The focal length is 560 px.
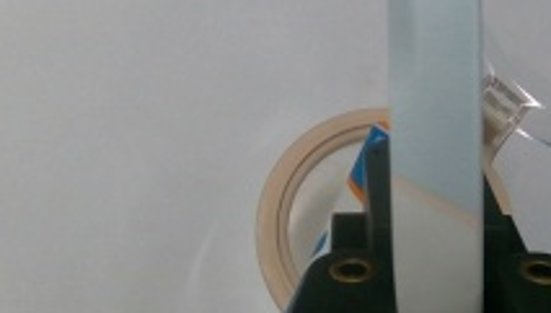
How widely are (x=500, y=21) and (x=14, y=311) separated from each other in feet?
0.904

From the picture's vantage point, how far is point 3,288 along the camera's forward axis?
0.265 m

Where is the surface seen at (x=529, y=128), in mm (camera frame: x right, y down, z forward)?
(75, -9, 158)

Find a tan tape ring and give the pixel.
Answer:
(275, 210)

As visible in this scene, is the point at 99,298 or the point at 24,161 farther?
the point at 24,161

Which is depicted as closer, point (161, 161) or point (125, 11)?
point (161, 161)

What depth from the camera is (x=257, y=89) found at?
0.289 metres

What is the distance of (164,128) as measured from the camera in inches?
11.22

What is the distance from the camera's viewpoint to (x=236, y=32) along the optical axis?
30.0 cm

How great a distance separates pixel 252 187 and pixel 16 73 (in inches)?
4.99

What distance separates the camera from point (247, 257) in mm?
261

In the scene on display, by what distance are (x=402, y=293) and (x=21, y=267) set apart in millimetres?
234

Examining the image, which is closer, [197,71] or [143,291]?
[143,291]

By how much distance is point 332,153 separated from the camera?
18.2cm

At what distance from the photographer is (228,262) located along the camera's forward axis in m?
0.261

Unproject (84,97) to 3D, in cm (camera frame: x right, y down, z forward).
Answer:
(-8.9, -2.8, 29.3)

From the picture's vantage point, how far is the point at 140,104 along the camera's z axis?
290 millimetres

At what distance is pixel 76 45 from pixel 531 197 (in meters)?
0.238
